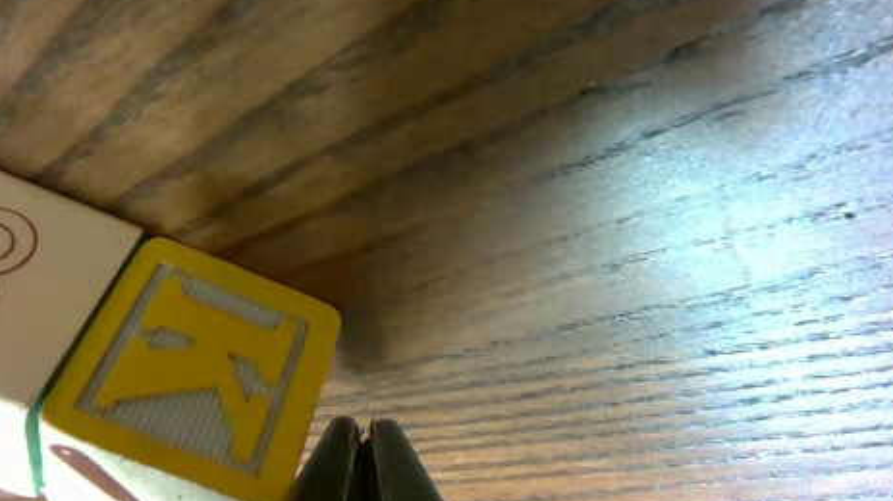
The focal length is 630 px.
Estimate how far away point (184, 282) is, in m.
0.08
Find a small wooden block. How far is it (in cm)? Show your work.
Location: (180, 405)
Edge pixels: (73, 358), (302, 449)
Span in the image = sqrt((302 - 73)**2 + (449 - 358)**2) = 246 px
Real span ~ 2.9 cm
Distance = focal length * real span / span in the image = 630 * 2.9 / 246 = 7.4 cm
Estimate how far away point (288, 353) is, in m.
0.08
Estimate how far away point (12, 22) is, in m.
0.07
